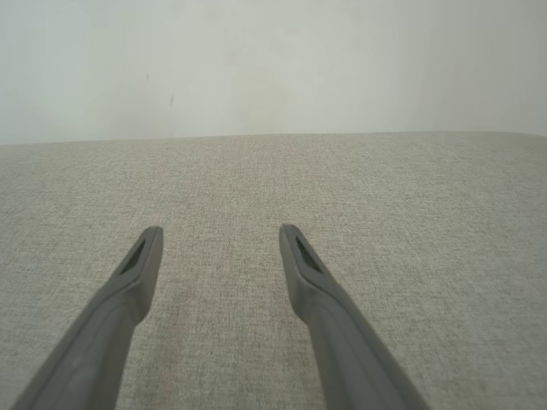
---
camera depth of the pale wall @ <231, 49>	45.4 cm
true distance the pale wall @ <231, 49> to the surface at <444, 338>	45.9 cm
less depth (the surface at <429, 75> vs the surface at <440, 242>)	The surface at <440, 242>
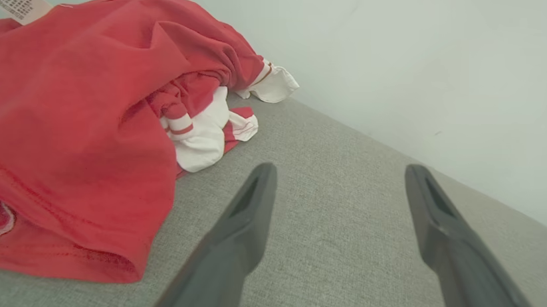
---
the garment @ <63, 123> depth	19.8 cm
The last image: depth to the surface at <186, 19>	30.9 cm
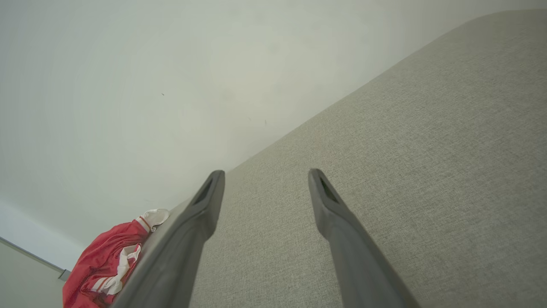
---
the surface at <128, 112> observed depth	64.6 cm
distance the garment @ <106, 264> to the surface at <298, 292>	48.6 cm
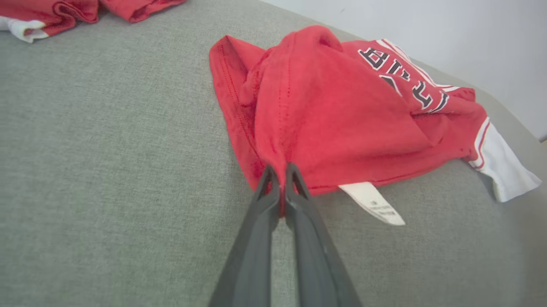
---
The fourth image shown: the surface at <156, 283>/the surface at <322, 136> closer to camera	The surface at <156, 283>
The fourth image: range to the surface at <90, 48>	16.1 cm
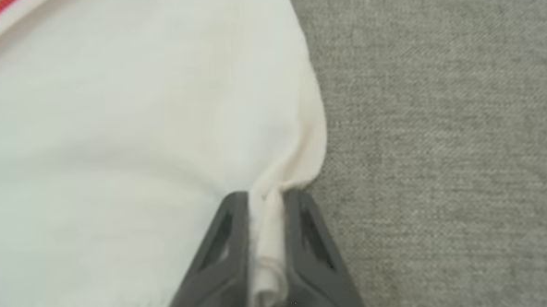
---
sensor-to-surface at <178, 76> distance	11.5 cm
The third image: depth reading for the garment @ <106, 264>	45.6 cm
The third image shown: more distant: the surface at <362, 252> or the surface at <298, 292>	The surface at <298, 292>
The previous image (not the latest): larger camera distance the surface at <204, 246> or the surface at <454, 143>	The surface at <454, 143>
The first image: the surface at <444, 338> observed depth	12.6 cm
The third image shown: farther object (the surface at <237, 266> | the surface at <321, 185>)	The surface at <237, 266>
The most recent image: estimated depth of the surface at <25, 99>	11.3 cm
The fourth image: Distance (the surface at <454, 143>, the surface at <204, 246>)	27.0 cm
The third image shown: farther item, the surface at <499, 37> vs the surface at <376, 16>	The surface at <376, 16>
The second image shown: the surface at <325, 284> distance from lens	23.0 cm
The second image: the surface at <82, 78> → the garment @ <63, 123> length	3.1 cm
